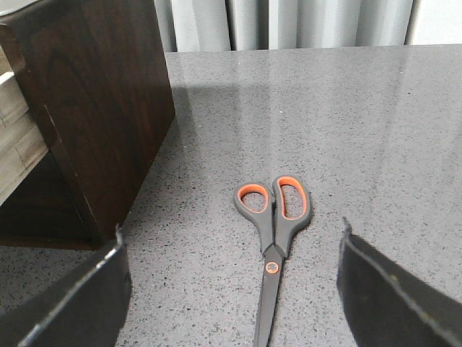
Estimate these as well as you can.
**Question:** Along the gripper's pointing direction, would the scissors lie beyond a 9.9cm advance?
**Answer:** yes

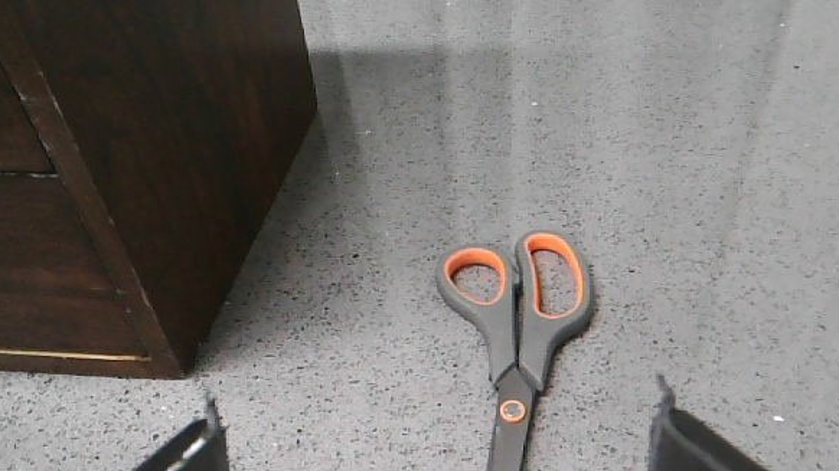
**Question:** Along the gripper's pointing direction, would the scissors lie beyond a 10cm advance?
**Answer:** yes

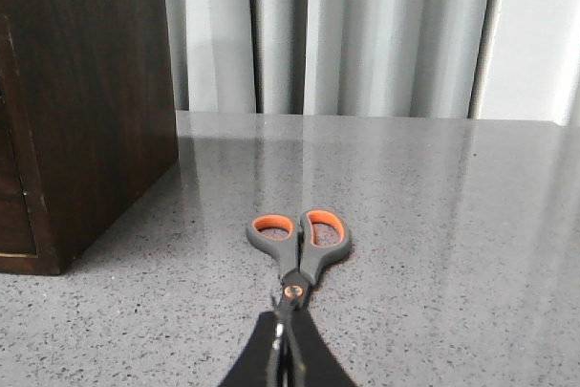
**Question:** Along the gripper's pointing direction, would the drawer @ (3, 231) lie beyond a 40cm advance?
**Answer:** no

